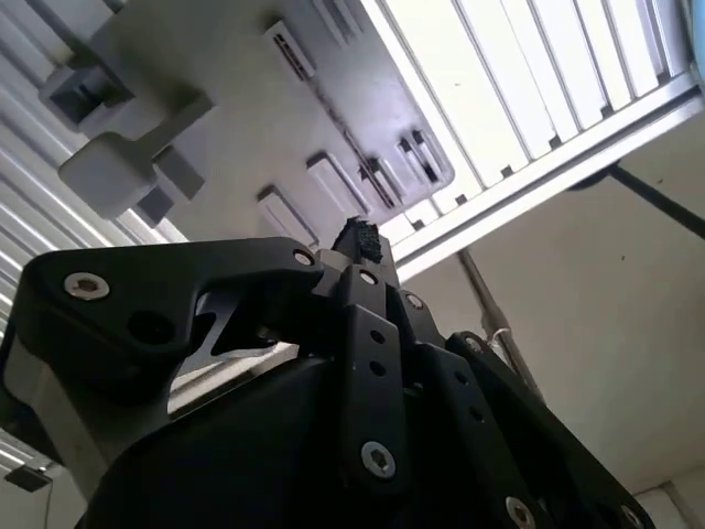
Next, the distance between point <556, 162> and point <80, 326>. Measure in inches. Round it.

roughly 14 inches

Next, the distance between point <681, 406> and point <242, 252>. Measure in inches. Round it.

roughly 85 inches

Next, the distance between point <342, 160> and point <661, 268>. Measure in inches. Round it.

roughly 56 inches

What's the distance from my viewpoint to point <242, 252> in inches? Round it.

roughly 4 inches

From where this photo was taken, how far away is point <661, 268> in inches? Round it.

roughly 53 inches

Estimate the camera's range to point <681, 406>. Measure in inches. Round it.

roughly 67 inches

